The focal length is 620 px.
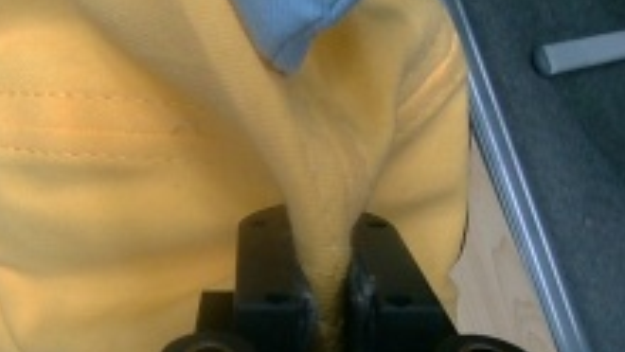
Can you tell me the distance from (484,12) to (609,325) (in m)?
0.738

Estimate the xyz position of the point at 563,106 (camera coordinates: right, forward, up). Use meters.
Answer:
(0.565, 1.484, 0.154)

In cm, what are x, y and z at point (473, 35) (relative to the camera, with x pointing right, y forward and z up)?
(34.3, 141.4, 30.1)

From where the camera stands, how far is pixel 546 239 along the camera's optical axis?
1368 mm

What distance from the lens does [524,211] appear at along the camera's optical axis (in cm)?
135.5

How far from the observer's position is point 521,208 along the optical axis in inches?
53.35

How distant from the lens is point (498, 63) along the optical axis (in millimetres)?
1428

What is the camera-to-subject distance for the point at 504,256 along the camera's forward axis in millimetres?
527

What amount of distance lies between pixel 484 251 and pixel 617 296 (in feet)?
3.491

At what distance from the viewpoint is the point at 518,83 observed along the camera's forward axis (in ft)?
4.722

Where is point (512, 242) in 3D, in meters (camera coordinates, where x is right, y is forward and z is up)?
(0.167, 0.535, -0.057)

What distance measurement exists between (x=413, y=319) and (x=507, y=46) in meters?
1.466

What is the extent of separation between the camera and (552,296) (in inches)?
52.51

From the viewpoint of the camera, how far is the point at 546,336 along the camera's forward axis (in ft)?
1.720

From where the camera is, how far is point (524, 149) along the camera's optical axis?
1.399 metres
